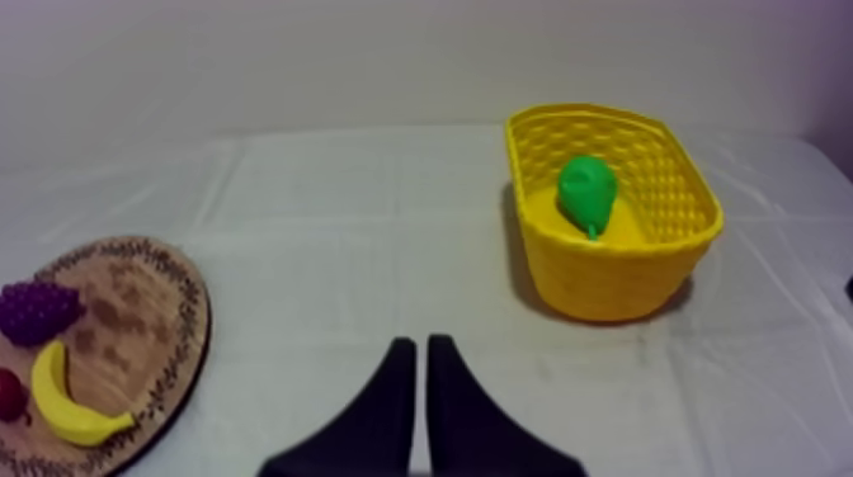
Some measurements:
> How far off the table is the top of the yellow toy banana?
~3.8 cm.
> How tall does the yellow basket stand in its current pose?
~10.2 cm.
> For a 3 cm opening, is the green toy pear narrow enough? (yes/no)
No.
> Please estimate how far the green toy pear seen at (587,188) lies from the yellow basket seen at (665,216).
~8.6 cm.
